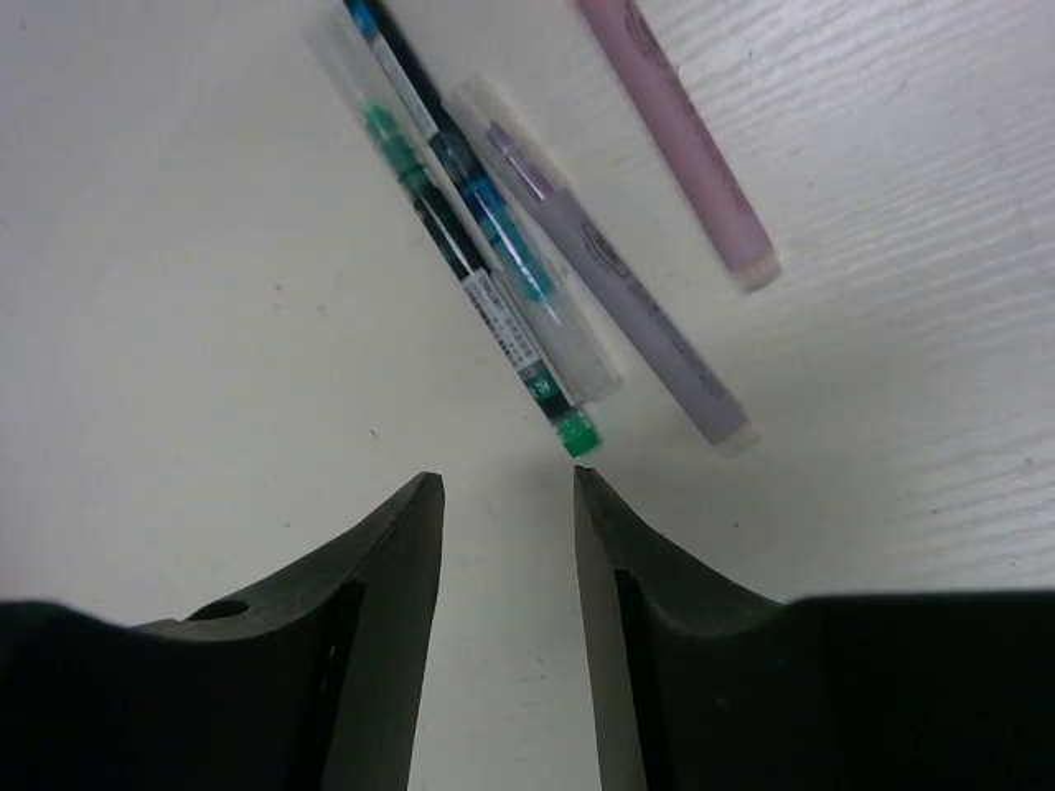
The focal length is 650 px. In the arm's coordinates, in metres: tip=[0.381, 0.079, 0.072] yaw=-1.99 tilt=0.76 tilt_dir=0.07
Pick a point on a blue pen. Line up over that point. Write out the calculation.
Blue pen: pixel (569, 345)
Going straight down, the gripper lands at: (572, 436)
Gap right in the picture ≈ -0.001 m
Gap up in the picture ≈ 0.027 m
Picture right, in the arm's axes = (cos(yaw), sin(yaw)) = (cos(-1.99), sin(-1.99)) = (-0.407, -0.913)
Picture up, in the arm's axes = (-sin(yaw), cos(yaw)) = (0.913, -0.407)
Move = gap right × picture right + gap up × picture up = -0.001 × (-0.407, -0.913) + 0.027 × (0.913, -0.407) = (0.025, -0.010) m
Goal = tip + move = (0.381, 0.079) + (0.025, -0.010) = (0.406, 0.069) m
Distance to move = √(0.025² + (-0.010)²) = 0.027 m
Lined up already (within 0.02 m)? 0.027 ≥ 0.02, so no
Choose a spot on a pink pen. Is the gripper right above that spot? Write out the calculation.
Pink pen: pixel (683, 139)
Going straight down, the gripper lands at: (572, 436)
Gap right in the picture ≈ 0.030 m
Gap up in the picture ≈ 0.077 m
Picture right, in the arm's axes = (cos(yaw), sin(yaw)) = (cos(-1.99), sin(-1.99)) = (-0.407, -0.913)
Picture up, in the arm's axes = (-sin(yaw), cos(yaw)) = (0.913, -0.407)
Move = gap right × picture right + gap up × picture up = 0.030 × (-0.407, -0.913) + 0.077 × (0.913, -0.407) = (0.058, -0.059) m
Goal = tip + move = (0.381, 0.079) + (0.058, -0.059) = (0.439, 0.020) m
Distance to move = √(0.058² + (-0.059)²) = 0.083 m
Lined up (within 0.02 m)? 0.083 ≥ 0.02, so no
